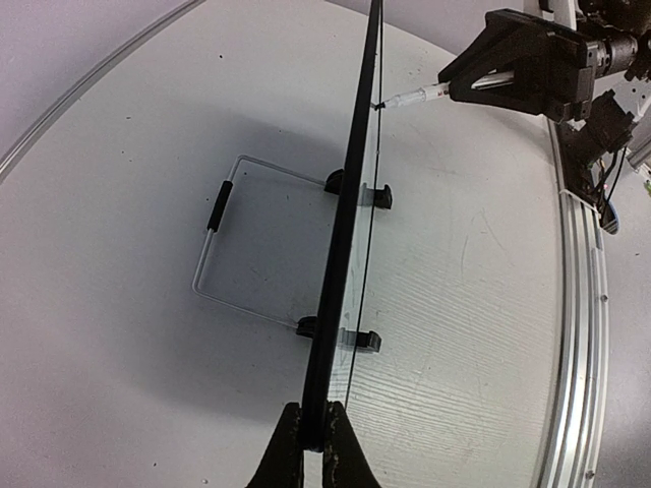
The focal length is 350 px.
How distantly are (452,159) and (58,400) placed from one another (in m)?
0.53

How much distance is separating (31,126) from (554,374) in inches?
29.53

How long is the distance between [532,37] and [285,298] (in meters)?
0.29

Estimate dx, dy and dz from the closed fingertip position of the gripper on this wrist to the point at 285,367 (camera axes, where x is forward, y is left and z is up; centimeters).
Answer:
(18.9, 2.7, -5.9)

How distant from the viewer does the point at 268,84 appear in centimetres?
44.0

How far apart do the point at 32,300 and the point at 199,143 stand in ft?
0.82

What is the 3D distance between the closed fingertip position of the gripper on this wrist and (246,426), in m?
0.20

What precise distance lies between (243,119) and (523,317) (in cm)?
41.2

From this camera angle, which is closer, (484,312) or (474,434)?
(474,434)

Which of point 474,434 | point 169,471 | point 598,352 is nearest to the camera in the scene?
point 169,471

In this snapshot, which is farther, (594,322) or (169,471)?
(594,322)

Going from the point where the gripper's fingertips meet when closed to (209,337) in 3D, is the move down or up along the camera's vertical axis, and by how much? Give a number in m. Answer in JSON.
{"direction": "down", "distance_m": 0.034}

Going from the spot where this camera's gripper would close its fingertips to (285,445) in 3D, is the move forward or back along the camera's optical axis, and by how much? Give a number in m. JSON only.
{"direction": "back", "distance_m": 0.024}

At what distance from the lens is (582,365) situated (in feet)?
1.07

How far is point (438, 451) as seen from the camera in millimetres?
267

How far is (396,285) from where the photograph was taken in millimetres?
339

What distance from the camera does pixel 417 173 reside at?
415mm

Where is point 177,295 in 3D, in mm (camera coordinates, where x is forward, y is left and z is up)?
(292, 125, -52)

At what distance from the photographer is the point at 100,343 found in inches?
10.08

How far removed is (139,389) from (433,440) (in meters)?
0.27

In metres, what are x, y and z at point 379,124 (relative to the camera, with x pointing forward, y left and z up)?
(0.438, -0.084, 0.150)

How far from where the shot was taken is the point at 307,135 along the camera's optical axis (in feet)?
1.34

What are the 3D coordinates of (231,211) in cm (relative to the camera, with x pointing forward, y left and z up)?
(34.1, 8.6, 2.6)

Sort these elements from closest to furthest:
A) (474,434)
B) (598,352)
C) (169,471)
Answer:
1. (169,471)
2. (474,434)
3. (598,352)

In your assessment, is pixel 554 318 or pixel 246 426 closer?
pixel 246 426

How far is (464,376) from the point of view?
0.31 metres

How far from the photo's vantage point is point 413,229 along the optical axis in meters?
0.38
